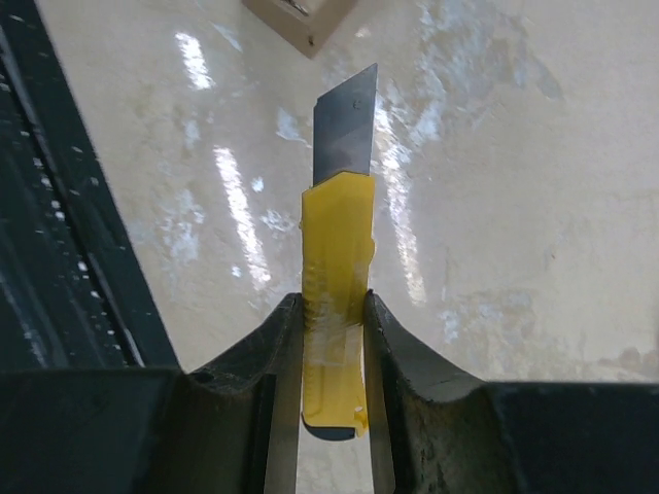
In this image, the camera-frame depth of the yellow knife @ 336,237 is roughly 130 mm.
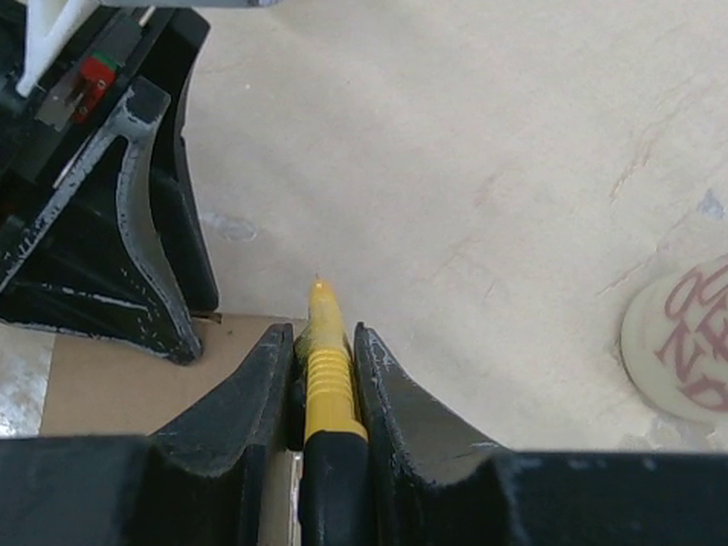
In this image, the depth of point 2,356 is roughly 283 mm.
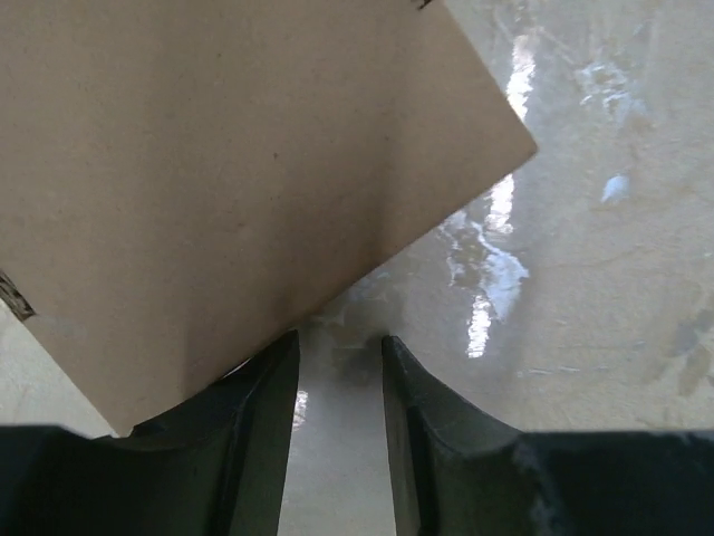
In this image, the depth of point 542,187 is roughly 145 mm.
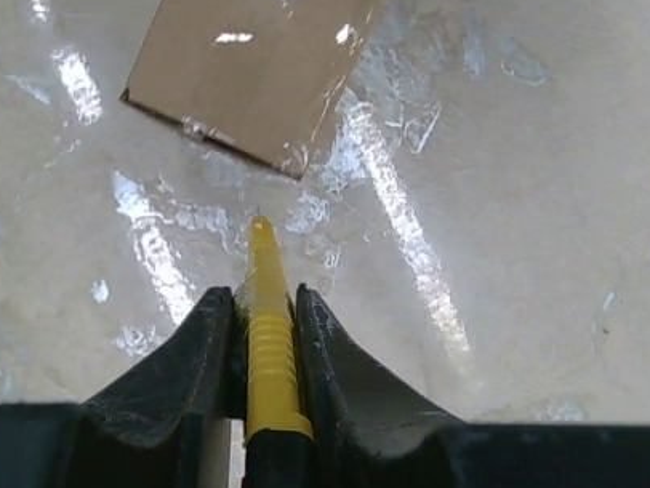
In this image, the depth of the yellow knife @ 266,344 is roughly 112 mm.
